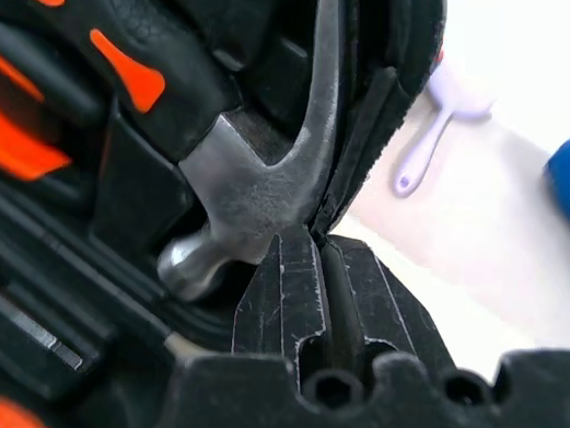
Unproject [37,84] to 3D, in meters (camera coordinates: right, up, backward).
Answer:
(-0.074, 0.039, -0.132)

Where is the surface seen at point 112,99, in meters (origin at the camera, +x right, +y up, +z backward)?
(-0.050, 0.033, -0.128)

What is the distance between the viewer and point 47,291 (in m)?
0.157

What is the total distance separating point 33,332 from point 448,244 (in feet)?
0.722

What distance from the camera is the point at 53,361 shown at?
0.478ft

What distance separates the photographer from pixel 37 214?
15.7 cm

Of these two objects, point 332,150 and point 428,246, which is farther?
point 428,246

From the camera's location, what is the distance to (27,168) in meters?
0.157

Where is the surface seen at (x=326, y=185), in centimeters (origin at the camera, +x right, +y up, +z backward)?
(1.0, 0.7, -10.7)

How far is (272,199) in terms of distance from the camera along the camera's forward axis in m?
0.114

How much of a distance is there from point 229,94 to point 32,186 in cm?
9.3

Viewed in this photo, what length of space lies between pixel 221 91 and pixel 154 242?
6.0 cm

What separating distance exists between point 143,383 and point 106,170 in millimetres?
75

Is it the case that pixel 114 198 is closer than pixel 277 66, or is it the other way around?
pixel 277 66

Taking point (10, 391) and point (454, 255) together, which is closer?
point (10, 391)

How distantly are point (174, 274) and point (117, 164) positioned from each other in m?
0.040

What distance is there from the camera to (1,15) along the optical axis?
13.0 cm

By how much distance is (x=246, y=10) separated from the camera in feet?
0.325

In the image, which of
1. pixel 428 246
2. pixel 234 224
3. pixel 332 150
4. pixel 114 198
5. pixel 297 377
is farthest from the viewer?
pixel 428 246

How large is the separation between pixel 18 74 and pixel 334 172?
10.1 cm

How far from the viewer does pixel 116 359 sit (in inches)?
6.06

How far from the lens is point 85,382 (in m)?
0.145

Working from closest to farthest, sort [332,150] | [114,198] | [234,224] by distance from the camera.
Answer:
[332,150] → [234,224] → [114,198]
